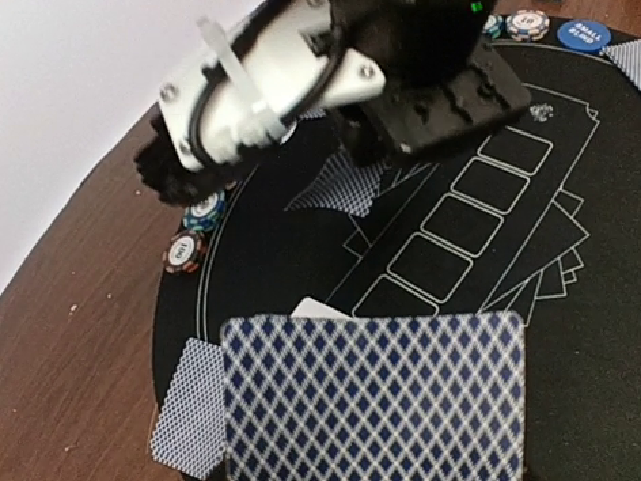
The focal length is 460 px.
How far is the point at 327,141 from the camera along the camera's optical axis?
14.67 inches

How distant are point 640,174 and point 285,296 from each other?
0.25 meters

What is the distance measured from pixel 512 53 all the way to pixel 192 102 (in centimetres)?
30.5

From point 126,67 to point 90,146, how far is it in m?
0.12

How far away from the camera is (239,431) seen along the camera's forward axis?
7.5cm

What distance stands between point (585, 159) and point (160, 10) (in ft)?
1.81

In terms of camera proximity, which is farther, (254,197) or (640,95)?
(254,197)

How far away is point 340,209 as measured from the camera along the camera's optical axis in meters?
0.33

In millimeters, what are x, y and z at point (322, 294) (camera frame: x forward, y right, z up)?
(295, 1, -35)

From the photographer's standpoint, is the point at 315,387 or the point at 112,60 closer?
the point at 315,387

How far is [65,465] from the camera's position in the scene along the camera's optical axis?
31.0 centimetres

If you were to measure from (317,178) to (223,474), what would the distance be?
29.0cm

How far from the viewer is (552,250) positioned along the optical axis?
243 mm

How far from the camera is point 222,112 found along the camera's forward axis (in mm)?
148

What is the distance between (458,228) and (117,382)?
0.28 m

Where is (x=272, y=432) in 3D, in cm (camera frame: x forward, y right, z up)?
(7.4, -0.9, -3.3)

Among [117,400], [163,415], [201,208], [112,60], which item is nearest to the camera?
[163,415]

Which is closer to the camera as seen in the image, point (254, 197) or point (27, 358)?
point (254, 197)

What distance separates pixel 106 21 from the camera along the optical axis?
1.660 ft

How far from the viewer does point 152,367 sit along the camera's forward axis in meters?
0.32

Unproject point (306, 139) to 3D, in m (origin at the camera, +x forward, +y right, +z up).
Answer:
(0.387, -0.013, 0.087)

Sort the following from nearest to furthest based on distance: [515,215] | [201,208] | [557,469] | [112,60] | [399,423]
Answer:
[399,423]
[557,469]
[515,215]
[201,208]
[112,60]

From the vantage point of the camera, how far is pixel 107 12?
503mm
